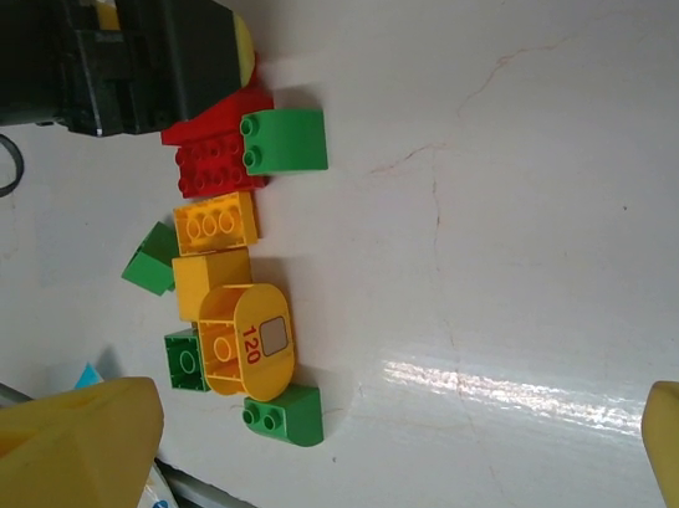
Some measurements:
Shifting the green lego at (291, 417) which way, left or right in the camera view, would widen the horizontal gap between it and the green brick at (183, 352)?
right

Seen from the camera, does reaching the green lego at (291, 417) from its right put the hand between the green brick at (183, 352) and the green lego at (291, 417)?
no

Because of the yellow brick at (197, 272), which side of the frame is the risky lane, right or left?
left

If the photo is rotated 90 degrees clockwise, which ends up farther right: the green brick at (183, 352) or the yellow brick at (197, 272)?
the yellow brick

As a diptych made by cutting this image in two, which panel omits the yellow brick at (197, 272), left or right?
right

